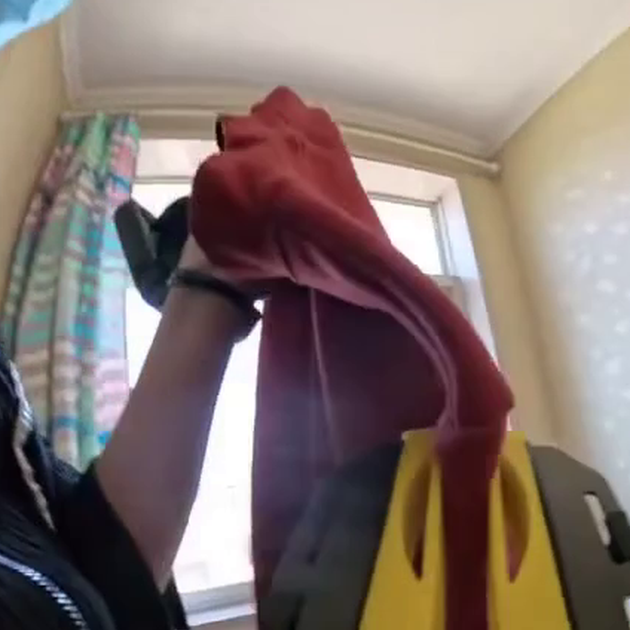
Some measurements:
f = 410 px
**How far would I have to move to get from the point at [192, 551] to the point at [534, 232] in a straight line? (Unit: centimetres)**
218.4 centimetres.

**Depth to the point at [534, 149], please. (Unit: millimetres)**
2078 millimetres.

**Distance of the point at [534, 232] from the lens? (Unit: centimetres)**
200.5 centimetres.

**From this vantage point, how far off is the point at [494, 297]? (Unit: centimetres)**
198.0 centimetres.

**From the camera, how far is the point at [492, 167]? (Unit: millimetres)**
2454 millimetres.

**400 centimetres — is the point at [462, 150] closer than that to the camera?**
Yes.

